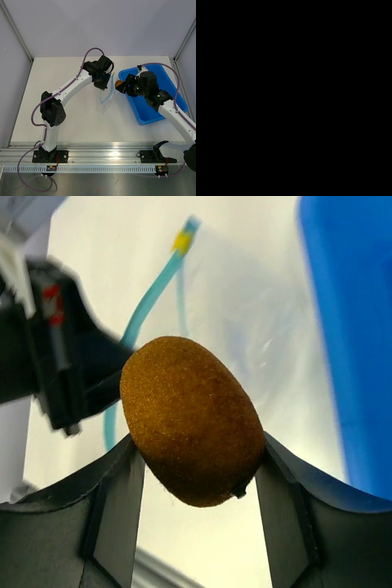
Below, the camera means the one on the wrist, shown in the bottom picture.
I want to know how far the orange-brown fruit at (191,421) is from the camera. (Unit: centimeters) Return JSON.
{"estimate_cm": 10.9}
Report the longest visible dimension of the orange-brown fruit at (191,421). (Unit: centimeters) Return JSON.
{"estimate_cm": 6.9}
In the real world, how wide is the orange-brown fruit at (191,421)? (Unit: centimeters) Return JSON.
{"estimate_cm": 4.4}
